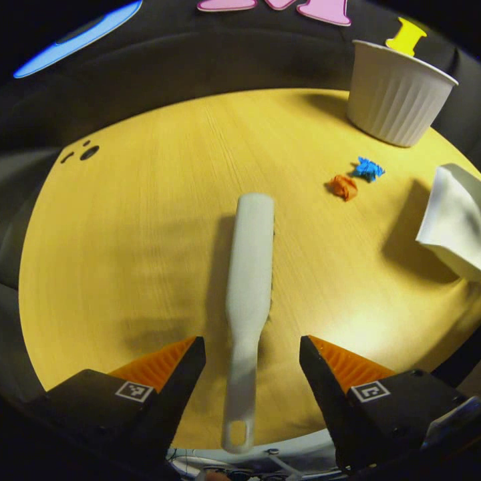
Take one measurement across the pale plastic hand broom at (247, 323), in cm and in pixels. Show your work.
Real size ≈ 2.4 cm
Endpoints: (228, 322), (265, 324)
Apparent size = √((265 − 228)² + (324 − 322)²) = 37 px
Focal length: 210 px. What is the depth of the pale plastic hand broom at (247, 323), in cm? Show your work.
Depth = focal length × real size / apparent size = 210 × 2.4 / 37 = 13.6 cm
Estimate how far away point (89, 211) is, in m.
0.235
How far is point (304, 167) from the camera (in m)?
0.248
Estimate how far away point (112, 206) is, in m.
0.235
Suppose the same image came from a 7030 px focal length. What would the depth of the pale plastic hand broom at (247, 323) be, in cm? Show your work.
Depth = focal length × real size / apparent size = 7030 × 2.4 / 37 = 456.0 cm
